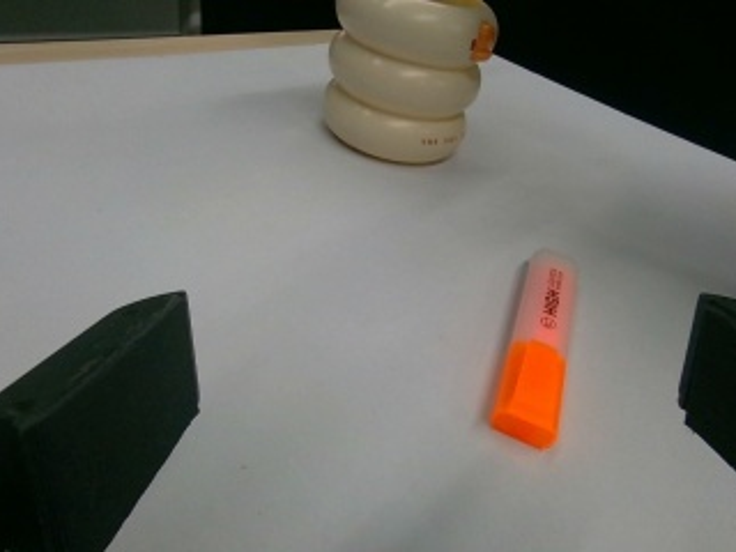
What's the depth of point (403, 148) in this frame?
32.2cm.
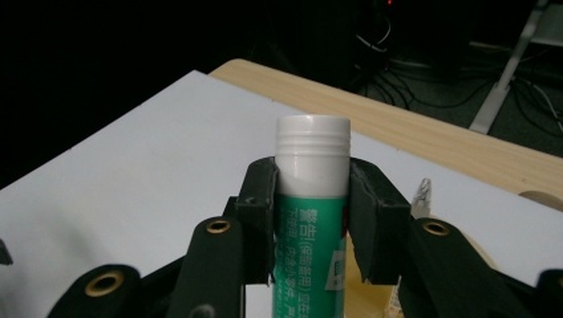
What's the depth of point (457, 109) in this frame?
130.9cm.
